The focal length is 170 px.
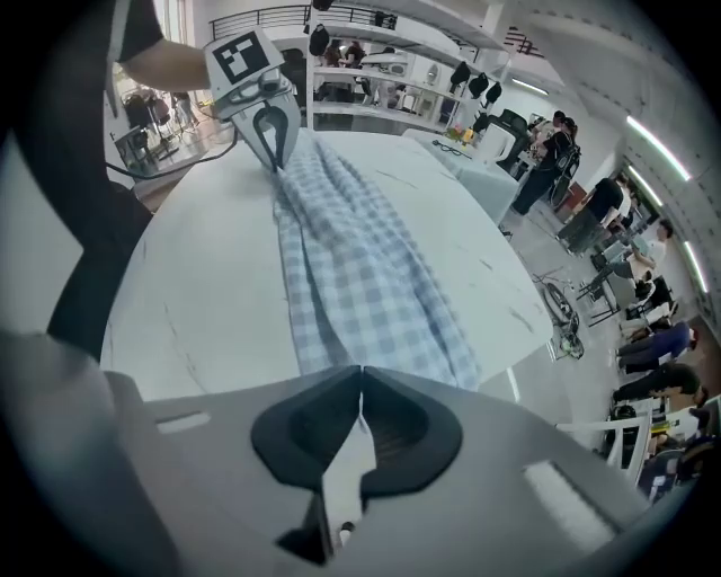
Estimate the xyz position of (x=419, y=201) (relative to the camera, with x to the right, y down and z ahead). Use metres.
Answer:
(0.097, -0.146, 0.278)

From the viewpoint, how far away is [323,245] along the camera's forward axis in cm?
19.8

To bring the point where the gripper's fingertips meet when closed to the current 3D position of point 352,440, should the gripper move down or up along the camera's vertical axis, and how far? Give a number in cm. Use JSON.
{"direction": "down", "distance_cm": 7.7}

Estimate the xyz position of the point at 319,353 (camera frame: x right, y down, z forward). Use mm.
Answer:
(-40, 61, 139)

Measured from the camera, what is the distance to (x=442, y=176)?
35.3cm

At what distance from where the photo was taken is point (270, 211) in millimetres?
214

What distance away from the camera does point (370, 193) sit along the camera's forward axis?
26.5 centimetres

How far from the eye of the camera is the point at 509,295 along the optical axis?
201 mm

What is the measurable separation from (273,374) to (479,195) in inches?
45.91

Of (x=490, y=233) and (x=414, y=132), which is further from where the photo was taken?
(x=414, y=132)

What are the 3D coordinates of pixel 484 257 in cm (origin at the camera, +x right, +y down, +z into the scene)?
(18.6, -3.9, 23.0)

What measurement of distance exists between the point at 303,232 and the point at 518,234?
2.601 meters

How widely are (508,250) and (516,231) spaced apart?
2338 mm

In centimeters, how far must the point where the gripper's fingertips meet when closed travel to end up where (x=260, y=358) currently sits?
8.9

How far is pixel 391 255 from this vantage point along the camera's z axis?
0.203 meters

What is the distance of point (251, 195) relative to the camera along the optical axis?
0.230m

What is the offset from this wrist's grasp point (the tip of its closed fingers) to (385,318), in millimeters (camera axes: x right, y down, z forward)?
(27, -18, 56)

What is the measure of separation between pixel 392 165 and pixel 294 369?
0.425m

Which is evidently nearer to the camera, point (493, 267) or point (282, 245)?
point (282, 245)

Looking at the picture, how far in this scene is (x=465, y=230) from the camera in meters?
0.256

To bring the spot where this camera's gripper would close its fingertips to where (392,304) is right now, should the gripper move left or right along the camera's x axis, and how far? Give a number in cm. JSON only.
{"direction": "right", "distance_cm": 3.5}

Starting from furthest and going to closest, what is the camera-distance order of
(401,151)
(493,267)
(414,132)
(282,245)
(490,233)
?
(414,132) → (401,151) → (490,233) → (493,267) → (282,245)

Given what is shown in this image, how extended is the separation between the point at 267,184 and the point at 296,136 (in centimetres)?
9.7

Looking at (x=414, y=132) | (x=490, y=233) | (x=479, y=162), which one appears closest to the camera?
(x=490, y=233)

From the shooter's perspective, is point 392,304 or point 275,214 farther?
point 275,214

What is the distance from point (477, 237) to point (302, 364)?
0.307m

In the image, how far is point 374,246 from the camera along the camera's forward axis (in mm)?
207
